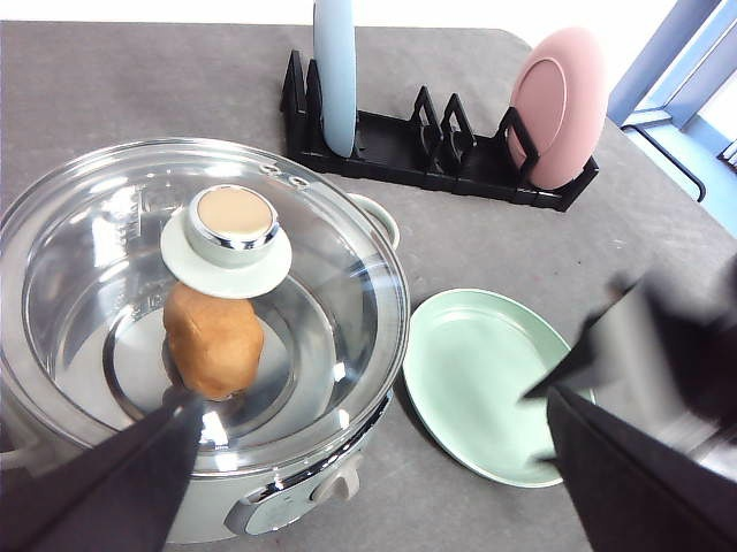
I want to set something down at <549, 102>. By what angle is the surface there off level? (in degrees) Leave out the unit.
81
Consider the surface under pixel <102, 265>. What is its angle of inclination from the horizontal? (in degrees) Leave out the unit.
76
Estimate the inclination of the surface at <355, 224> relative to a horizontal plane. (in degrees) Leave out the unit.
33
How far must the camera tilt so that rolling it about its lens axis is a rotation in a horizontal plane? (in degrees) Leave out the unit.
43
